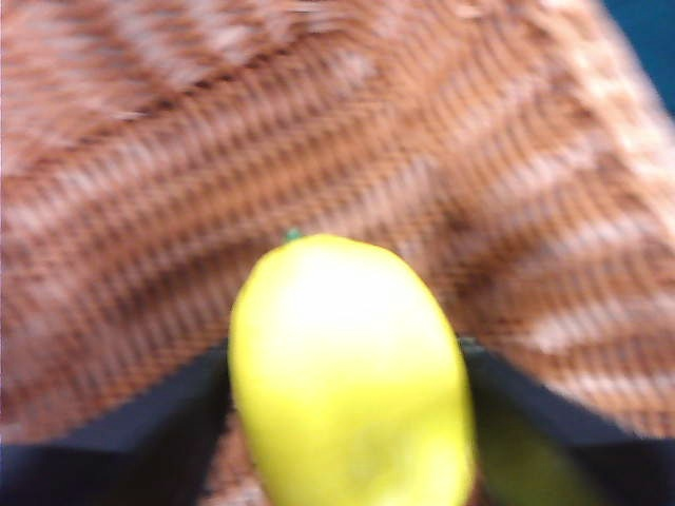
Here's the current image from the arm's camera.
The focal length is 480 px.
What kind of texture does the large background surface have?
It has a ribbed texture with many fine, wavy lines running across it.
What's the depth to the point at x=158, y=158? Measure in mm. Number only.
158
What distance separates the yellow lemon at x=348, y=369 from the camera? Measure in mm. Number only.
97
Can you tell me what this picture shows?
A bright yellow, lemon-like object is seen up close between dark, blurry gripper fingers, with a ribbed reddish-brown surface behind it.
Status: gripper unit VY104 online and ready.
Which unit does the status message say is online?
Unit VY104
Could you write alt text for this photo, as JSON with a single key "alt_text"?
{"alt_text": "Close-up of a bright yellow rounded object in front of a ribbed brown surface"}
